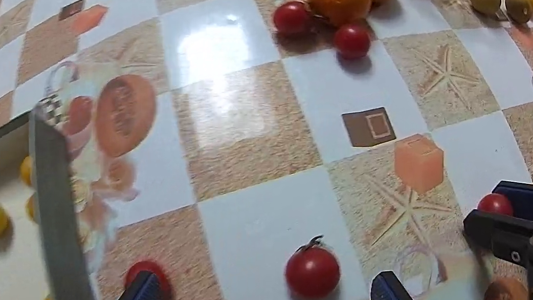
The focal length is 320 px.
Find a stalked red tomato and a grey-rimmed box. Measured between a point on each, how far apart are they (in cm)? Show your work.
Stalked red tomato: pixel (312, 273), depth ≈ 12.0 cm
Grey-rimmed box: pixel (57, 209), depth ≈ 13.0 cm
Gap across the image ≈ 12.2 cm
Depth gap = 13.0 - 12.0 = 1.0 cm
Straight-line distance = √(gap across the image² + depth gap²) = √(12.2² + 1.0²) = 12.2 cm
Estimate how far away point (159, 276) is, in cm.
13.2
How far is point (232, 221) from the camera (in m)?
0.144
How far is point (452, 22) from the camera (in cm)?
17.1
